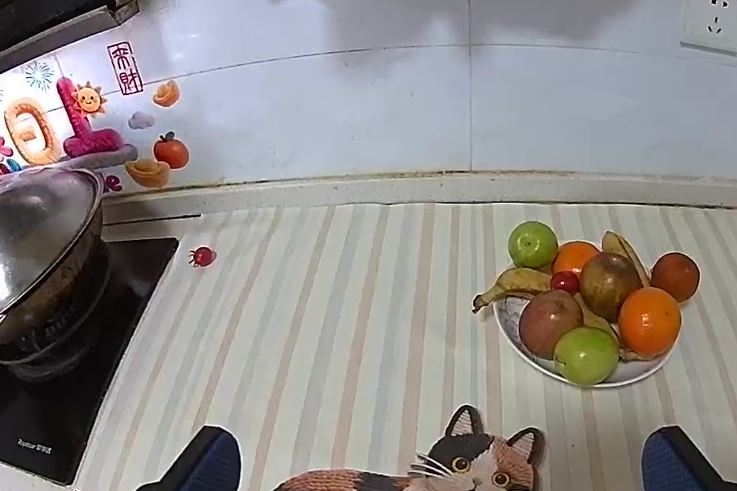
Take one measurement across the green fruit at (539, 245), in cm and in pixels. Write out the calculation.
True size ≈ 5.4 cm
Opposite edges: (508, 245), (558, 245)
Size in pixels = 558 − 508 = 50 px
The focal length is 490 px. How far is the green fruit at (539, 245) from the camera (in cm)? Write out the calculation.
Depth = focal length × true size ÷ size in pixels = 490 × 5.4 ÷ 50 = 52.9 cm
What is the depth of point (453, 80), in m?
0.56
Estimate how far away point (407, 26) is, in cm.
51.0
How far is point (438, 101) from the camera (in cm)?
58.4
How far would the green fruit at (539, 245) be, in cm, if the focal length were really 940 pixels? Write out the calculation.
Depth = focal length × true size ÷ size in pixels = 940 × 5.4 ÷ 50 = 101.5 cm
